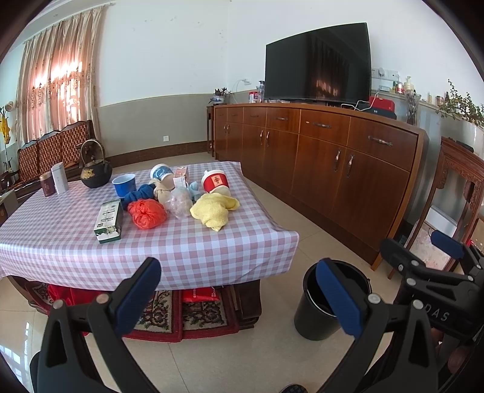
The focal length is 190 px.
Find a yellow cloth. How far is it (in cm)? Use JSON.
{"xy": [210, 209], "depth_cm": 35.4}
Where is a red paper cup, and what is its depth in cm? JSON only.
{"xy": [214, 180], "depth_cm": 45.4}
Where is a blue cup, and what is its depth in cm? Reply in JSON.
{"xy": [125, 183], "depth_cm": 48.5}
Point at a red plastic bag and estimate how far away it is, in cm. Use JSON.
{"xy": [209, 293], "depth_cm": 58.4}
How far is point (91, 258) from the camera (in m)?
0.29
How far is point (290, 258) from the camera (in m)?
0.40
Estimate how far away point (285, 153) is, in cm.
128.7
